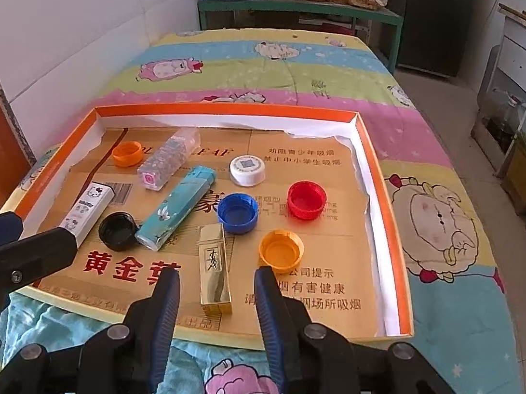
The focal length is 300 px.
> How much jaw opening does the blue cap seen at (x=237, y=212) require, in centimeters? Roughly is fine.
3 centimeters or so.
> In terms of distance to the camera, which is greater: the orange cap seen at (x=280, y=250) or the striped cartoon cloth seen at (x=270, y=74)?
The striped cartoon cloth, by depth.
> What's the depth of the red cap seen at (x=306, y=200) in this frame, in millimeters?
Around 230 millimeters.
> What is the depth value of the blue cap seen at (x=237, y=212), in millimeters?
The camera is 225 millimeters from the blue cap seen at (x=237, y=212).
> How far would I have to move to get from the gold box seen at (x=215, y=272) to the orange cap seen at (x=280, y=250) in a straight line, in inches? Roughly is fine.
They're about 2 inches apart.
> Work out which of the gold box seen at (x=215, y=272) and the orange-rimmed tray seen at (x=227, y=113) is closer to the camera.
The gold box is nearer the lens.
